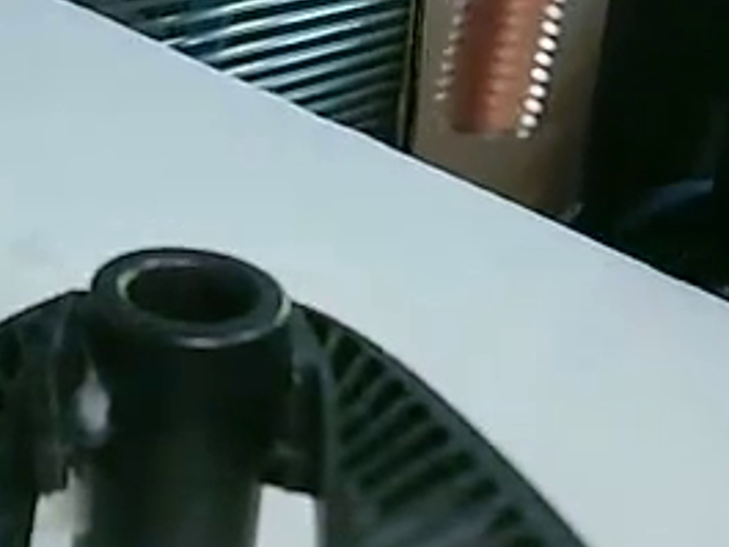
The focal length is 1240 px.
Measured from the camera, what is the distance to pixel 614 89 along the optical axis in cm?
153.9

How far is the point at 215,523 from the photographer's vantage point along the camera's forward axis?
0.127 m

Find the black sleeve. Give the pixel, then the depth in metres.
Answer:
(180, 501), 0.124 metres

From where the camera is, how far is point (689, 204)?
0.808 m

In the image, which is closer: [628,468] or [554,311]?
[628,468]

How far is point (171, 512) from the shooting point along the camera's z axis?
4.91 inches

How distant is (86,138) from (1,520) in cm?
42.5

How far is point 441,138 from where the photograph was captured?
4.011 feet

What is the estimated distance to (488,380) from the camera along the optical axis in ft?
1.349

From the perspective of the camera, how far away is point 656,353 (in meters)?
0.446

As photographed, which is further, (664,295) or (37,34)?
(37,34)

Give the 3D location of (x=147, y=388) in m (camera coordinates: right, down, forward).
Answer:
(-0.021, 0.011, 0.118)

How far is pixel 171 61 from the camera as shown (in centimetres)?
60.8

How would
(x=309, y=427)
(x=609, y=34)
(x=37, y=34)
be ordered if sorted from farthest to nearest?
(x=609, y=34), (x=37, y=34), (x=309, y=427)

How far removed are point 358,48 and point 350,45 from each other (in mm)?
11

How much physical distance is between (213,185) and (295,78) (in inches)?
24.79

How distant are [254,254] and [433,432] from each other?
345 mm

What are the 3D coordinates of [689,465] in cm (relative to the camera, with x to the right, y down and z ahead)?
(9.5, 5.6, 39.3)
